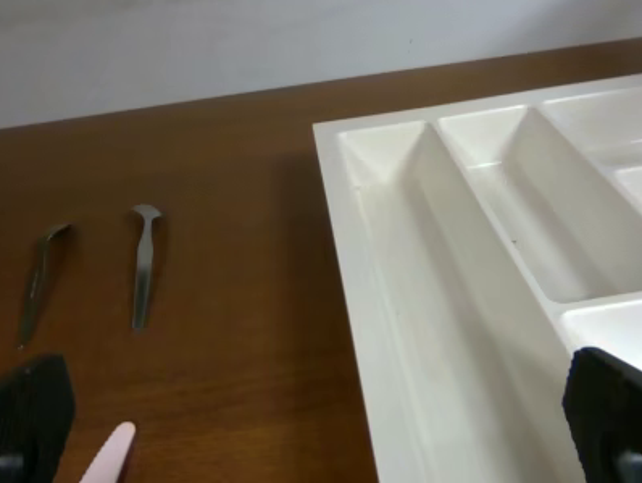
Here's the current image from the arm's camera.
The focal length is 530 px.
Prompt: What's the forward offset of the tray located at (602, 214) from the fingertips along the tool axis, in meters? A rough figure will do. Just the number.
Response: 0.23

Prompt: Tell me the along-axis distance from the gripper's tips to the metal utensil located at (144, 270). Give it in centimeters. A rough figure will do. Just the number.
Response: 24

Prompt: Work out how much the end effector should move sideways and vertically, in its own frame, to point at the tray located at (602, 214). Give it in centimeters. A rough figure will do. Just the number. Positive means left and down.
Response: (-18, +9)

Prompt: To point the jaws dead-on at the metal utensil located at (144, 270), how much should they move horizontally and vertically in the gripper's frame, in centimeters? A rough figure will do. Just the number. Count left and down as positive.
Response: (+13, +14)

